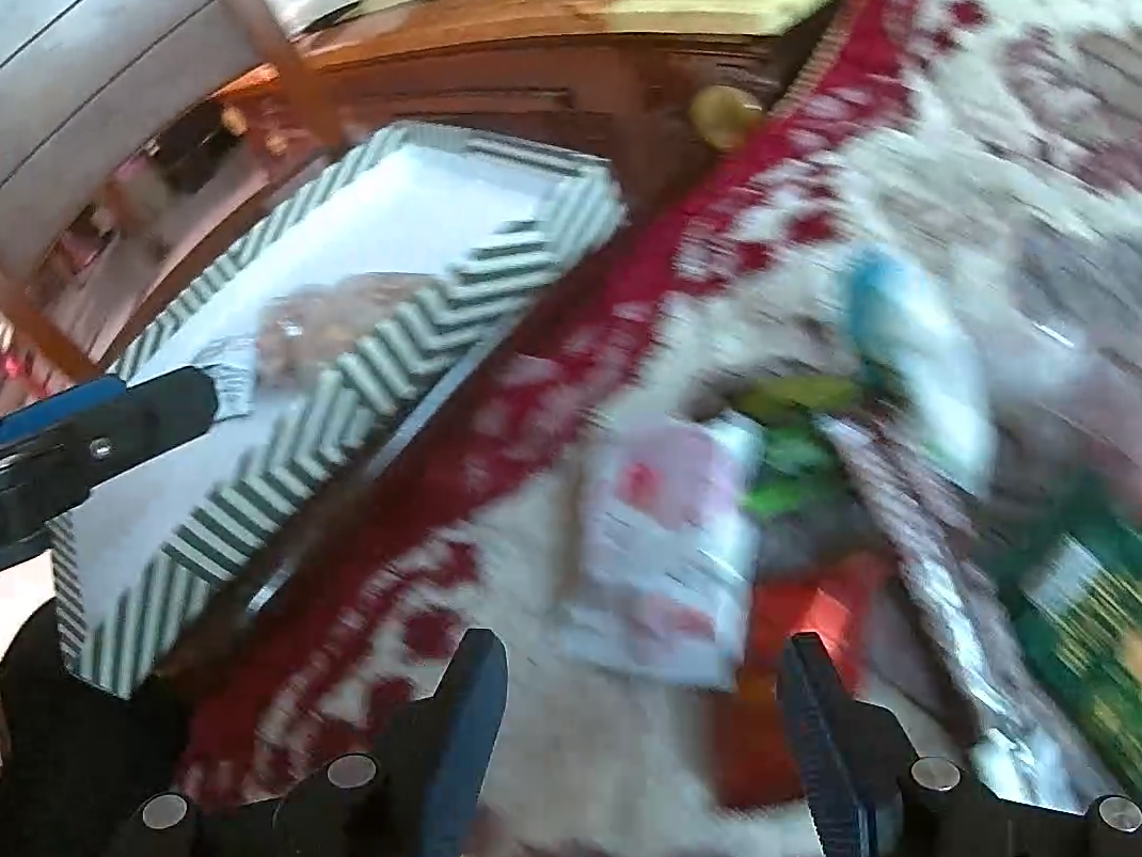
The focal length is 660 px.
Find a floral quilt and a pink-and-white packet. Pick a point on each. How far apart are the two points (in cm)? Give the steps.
Floral quilt: pixel (1021, 116), depth: about 30.1 cm
Pink-and-white packet: pixel (664, 543), depth: about 17.9 cm
Difference across the image: about 33.1 cm
Depth difference = 30.1 - 17.9 = 12.2 cm
Straight-line distance = sqrt(difference across the image^2 + depth difference^2) = sqrt(33.1^2 + 12.2^2) = 35.3 cm
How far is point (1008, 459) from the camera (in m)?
0.195
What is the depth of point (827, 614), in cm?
15.7
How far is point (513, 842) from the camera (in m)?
0.172
